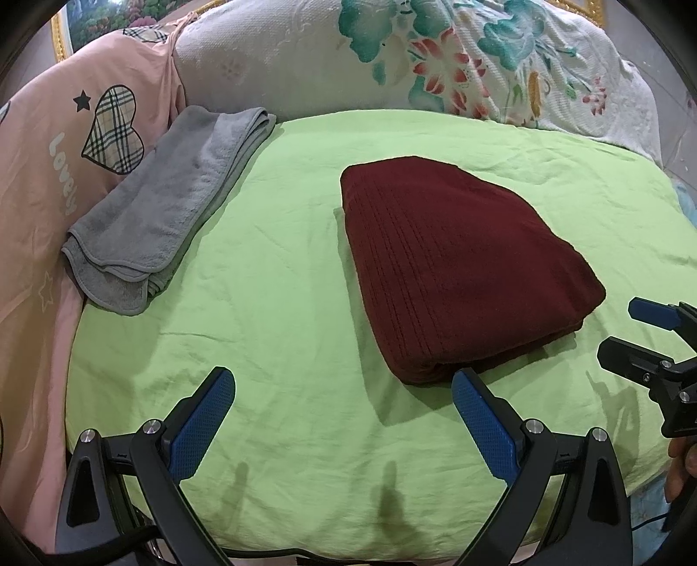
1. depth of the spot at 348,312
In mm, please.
254 millimeters.
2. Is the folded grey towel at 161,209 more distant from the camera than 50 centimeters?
No.
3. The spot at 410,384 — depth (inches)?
7.9 inches.
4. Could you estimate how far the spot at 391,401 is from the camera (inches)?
7.8 inches.
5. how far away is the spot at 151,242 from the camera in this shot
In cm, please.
29.7 centimeters.
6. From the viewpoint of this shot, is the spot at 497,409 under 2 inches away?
No.
